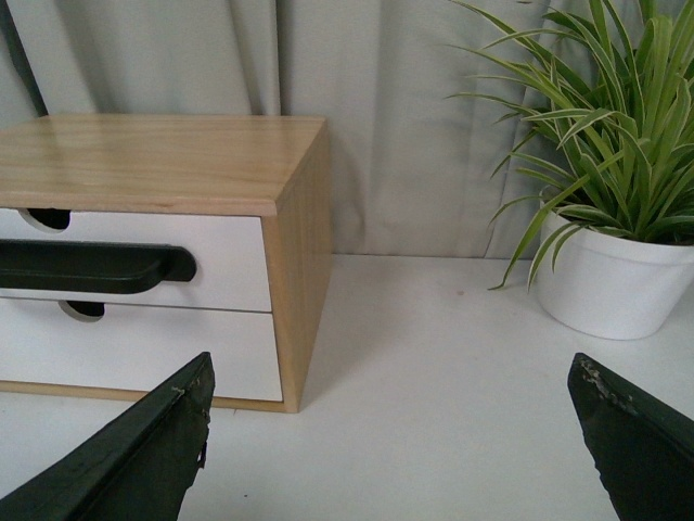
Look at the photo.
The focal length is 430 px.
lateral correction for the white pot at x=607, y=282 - right
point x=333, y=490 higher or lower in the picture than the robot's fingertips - lower
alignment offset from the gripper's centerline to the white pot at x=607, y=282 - right 10.3 inches, down 6.7 inches
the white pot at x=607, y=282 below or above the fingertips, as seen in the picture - above
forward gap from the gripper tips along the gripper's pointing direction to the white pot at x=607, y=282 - 12.0 inches
